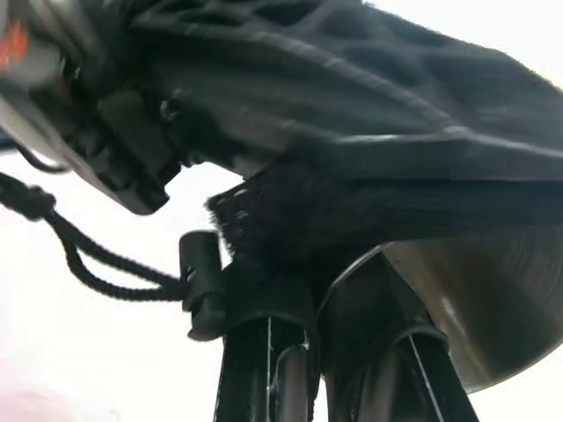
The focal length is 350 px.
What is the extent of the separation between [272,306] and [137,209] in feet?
0.206

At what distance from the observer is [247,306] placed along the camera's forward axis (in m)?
0.060

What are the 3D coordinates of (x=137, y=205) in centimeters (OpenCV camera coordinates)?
(-4.2, -0.1, 10.3)

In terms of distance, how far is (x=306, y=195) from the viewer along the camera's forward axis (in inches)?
2.41

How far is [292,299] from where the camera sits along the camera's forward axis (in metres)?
0.061

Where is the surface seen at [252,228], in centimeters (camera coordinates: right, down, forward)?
(-0.5, 0.4, 6.8)

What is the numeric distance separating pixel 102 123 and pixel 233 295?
55mm

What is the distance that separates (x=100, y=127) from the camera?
0.085 meters

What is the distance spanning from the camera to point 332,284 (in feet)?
0.211

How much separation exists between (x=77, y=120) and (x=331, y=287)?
0.070 m

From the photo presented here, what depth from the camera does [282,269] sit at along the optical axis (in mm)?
66

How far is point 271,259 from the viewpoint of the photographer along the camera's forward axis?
0.224 feet

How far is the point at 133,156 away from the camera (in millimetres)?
93

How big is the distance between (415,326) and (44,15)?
9.6cm
